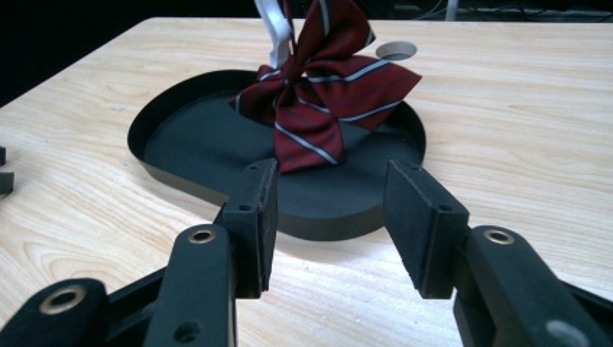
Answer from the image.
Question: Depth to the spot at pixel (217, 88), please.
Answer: About 38.3 centimeters.

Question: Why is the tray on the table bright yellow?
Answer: The tray isn't yellow; it's black.

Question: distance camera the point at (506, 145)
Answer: About 25.6 centimeters.

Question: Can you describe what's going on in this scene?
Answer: A black gripper with two open jaws is in front of a dark tray with rounded ends on a light wood-grain tabletop. A dark red striped bow is at the tray, with a pale strap-like piece rising behind it. The background beyond the table is mostly dark.

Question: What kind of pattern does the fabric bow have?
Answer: Light diagonal stripes

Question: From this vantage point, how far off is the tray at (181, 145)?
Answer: About 33.1 centimeters.

